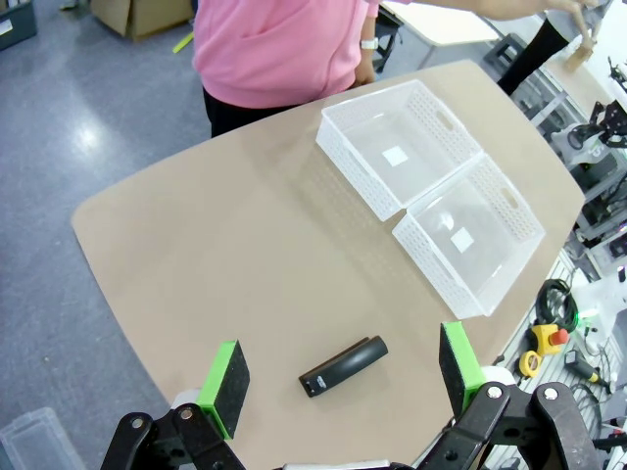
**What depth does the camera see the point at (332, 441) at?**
16.8 in

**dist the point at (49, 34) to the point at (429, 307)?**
107.8 in

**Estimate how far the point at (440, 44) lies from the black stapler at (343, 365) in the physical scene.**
41.2 in

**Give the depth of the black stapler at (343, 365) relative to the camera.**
17.2 in

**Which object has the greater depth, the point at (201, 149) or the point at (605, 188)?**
the point at (605, 188)

